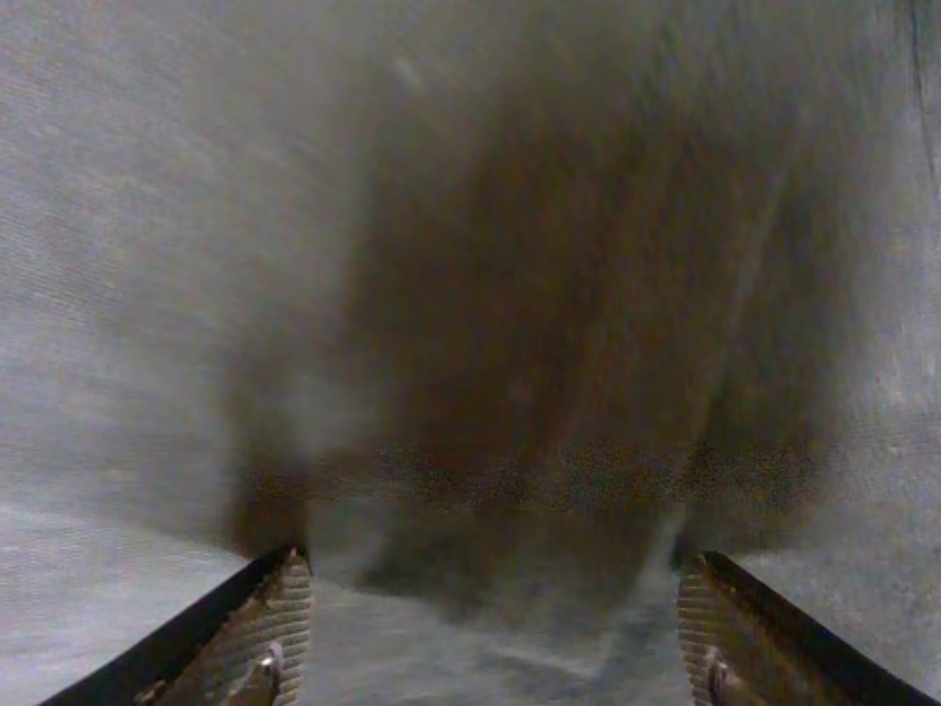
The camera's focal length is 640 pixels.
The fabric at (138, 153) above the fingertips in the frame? Yes
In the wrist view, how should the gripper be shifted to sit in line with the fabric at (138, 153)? Left by 4.7 cm and up by 6.0 cm
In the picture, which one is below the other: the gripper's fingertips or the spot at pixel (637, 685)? The spot at pixel (637, 685)
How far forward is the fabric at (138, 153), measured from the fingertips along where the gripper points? 1.5 cm
